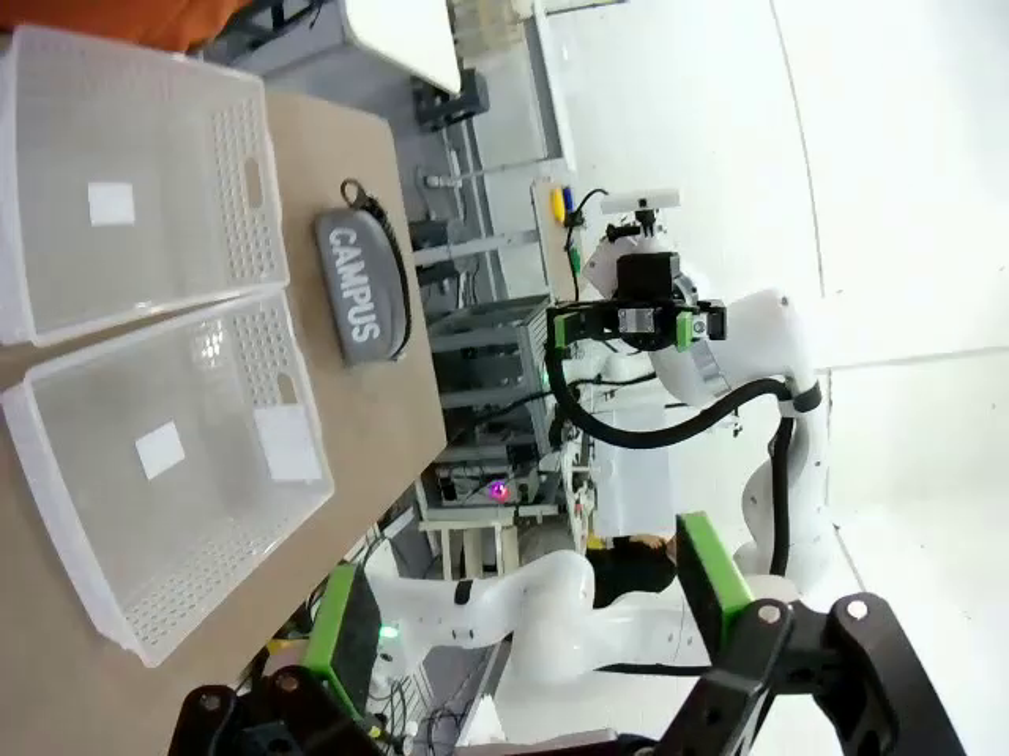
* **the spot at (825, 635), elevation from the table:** 0.443 m
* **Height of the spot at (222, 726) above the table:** 0.333 m
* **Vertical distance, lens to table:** 0.415 m
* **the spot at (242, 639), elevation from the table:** 0.000 m
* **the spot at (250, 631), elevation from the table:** 0.000 m
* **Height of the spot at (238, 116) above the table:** 0.051 m
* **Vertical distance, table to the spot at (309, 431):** 0.070 m
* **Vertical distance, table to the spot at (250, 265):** 0.039 m
